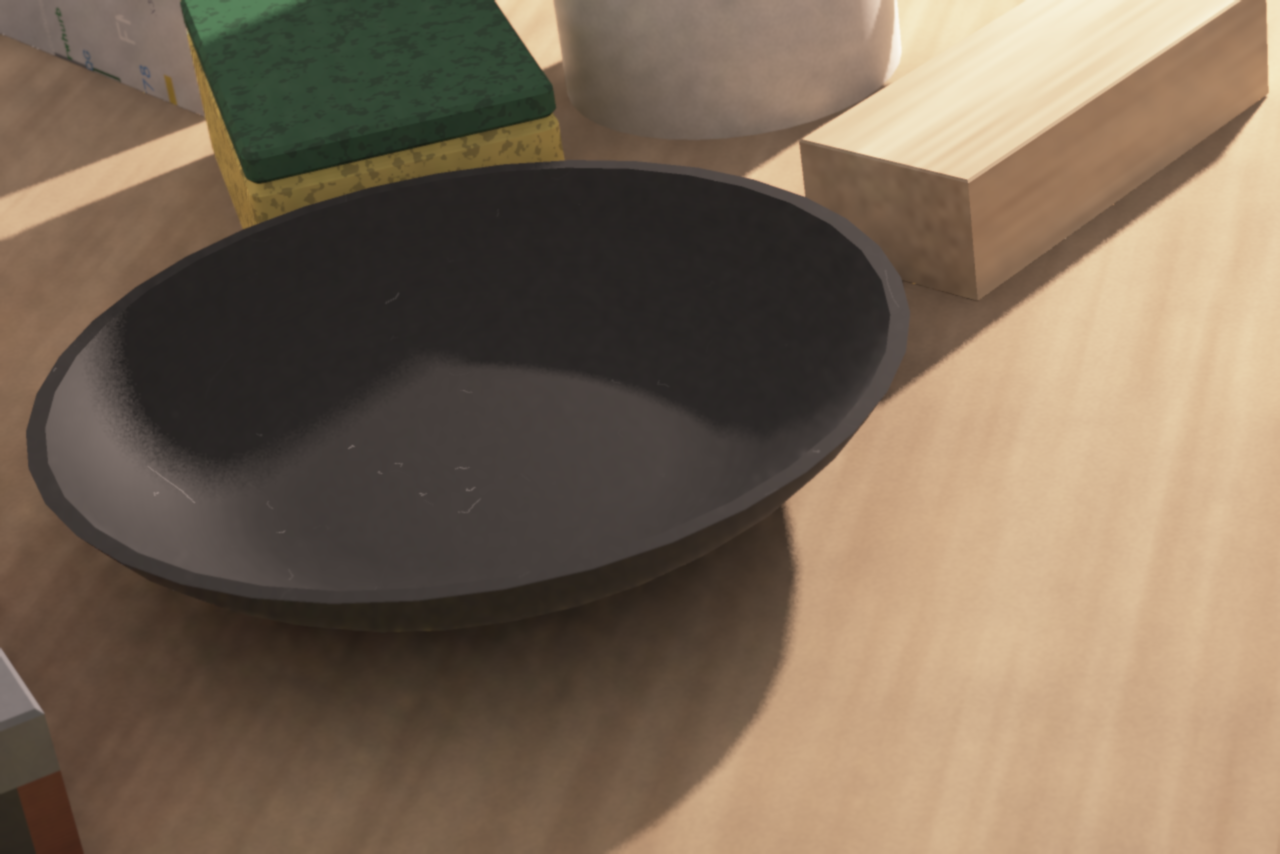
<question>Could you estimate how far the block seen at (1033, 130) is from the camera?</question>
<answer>19.5in.</answer>
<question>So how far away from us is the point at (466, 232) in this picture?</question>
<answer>19.8in.</answer>
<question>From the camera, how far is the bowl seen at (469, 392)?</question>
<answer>19.0in.</answer>
